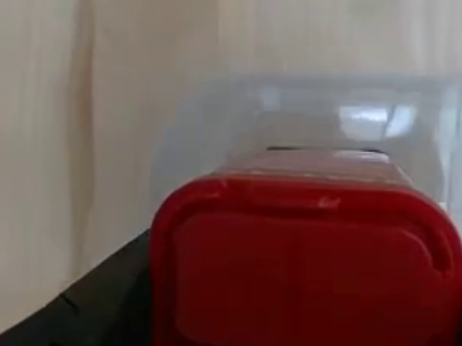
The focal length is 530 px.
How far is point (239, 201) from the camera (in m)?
0.08
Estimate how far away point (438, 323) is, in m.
0.08
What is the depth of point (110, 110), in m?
0.20
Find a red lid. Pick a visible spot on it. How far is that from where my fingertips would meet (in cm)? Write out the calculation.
Where the fingertips would meet: at (280, 247), depth ≈ 10.9 cm
Red lid: at (310, 261), depth ≈ 7.7 cm
Forward = object depth - fingertip depth = 7.7 - 10.9 = -3.2 cm
Right of the fingertips ≈ 0.1 cm
Down from the fingertips ≈ -0.3 cm
Total distance = √(forward² + right² + down²) = √((-3.2)² + 0.1² + (-0.3)²) = 3.2 cm
